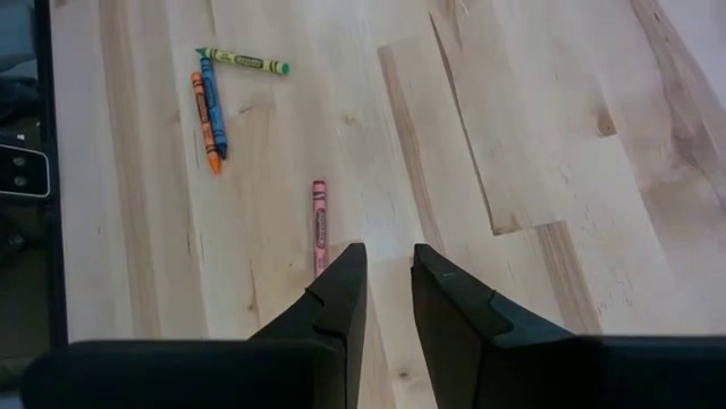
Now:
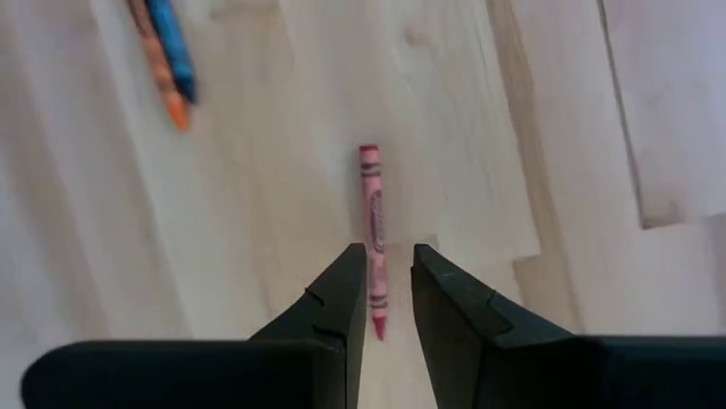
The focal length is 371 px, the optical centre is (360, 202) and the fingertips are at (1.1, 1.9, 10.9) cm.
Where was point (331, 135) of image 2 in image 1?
[298, 175]
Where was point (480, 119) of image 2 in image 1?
[386, 166]
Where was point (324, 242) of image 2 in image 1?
[290, 243]
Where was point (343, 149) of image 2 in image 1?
[304, 183]
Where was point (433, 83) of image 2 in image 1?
[359, 144]
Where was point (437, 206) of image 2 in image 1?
[359, 219]
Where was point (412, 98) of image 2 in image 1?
[346, 153]
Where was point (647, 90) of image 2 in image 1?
[489, 145]
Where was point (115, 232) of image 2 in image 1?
[169, 238]
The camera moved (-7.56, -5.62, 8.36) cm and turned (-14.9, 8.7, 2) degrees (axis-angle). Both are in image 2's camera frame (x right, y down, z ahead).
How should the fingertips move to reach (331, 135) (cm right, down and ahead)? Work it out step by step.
Same point in image 1: (298, 175)
Lens distortion: small
With the camera's turn undone = (298, 175) rotated by (14.9, -8.7, -2) degrees = (230, 74)
Disparity in x = 230 - 331 = -101 px
Pixels from centre = 230 - 360 = -130 px
Depth = (focal length × move right - pixels from centre × move ahead) / disparity = (371 × (-7.56) - (-130) × 8.36) / (-101) = (-2804.76 - (-1086.8)) / (-101) = -1717.96 / (-101) = 17.0 cm
Right of the camera = (x - centre x) × depth / focal length = (331 - 360) × 17.0 / 371 = -1.3 cm
Down from the camera = (y - centre y) × depth / focal length = (135 - 202) × 17.0 / 371 = -3.1 cm
Offset = (right, down, depth) - fingertips = (-1.3, -3.1, 17.0) - (1.1, 1.9, 10.9) = (-2.4, -5.0, 6.1) cm
Is that point where the fingertips would close? no
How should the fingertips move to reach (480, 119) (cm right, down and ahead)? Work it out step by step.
Same point in image 1: (386, 166)
Lens distortion: small
With the camera's turn undone = (386, 166) rotated by (14.9, -8.7, -2) degrees = (326, 63)
Disparity in x = 326 - 480 = -154 px
Pixels from centre = 326 - 360 = -34 px
Depth = (focal length × move right - pixels from centre × move ahead) / disparity = (371 × (-7.56) - (-34) × 8.36) / (-154) = (-2804.76 - (-284.24)) / (-154) = -2520.52 / (-154) = 16.4 cm
Right of the camera = (x - centre x) × depth / focal length = (480 - 360) × 16.4 / 371 = 5.3 cm
Down from the camera = (y - centre y) × depth / focal length = (119 - 202) × 16.4 / 371 = -3.7 cm
Offset = (right, down, depth) - fingertips = (5.3, -3.7, 16.4) - (1.1, 1.9, 10.9) = (4.2, -5.6, 5.5) cm
Is that point where the fingertips would close? no
